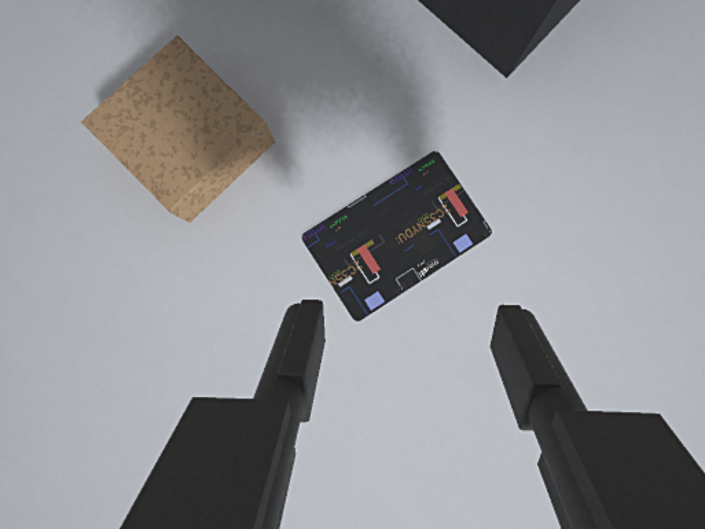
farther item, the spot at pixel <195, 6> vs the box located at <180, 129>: the spot at pixel <195, 6>
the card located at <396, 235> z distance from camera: 205 millimetres
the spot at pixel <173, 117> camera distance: 190 millimetres
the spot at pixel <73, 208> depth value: 210 millimetres
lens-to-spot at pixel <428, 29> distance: 219 millimetres
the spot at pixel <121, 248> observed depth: 207 millimetres
